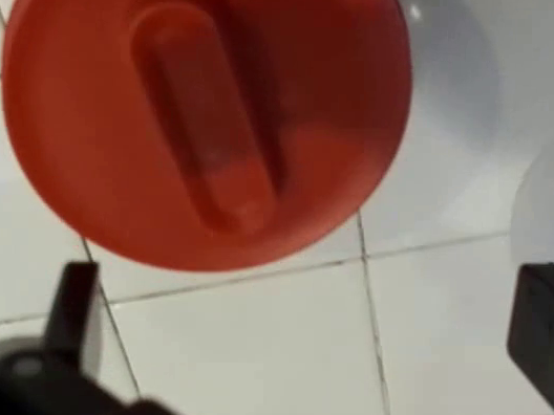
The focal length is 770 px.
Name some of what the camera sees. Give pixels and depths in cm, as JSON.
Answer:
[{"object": "lid", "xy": [163, 108], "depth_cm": 20.2}]

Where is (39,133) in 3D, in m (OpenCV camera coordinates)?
(-0.068, -0.021, 0.215)

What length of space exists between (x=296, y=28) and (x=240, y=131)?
0.03m

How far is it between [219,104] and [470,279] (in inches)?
6.86

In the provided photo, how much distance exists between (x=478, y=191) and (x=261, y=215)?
0.398 ft

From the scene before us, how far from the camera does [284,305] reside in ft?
1.11

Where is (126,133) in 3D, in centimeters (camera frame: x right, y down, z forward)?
(-4.2, -2.1, 21.2)

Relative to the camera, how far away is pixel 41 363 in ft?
0.37

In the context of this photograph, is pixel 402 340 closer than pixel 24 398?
No

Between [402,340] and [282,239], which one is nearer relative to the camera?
[282,239]

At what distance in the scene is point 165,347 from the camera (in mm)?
349

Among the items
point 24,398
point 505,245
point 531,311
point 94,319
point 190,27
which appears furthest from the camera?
point 505,245

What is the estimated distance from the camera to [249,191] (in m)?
0.22

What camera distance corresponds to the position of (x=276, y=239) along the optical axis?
23.7cm

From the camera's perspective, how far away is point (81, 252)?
31.6 centimetres

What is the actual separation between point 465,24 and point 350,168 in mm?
83

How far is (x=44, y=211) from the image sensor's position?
0.998 ft

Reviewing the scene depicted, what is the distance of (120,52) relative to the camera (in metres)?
0.20
